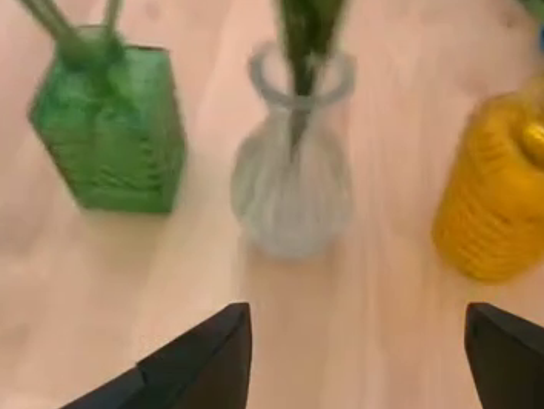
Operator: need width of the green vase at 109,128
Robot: around 7.7 centimetres
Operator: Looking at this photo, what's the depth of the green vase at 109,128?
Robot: around 21.4 centimetres
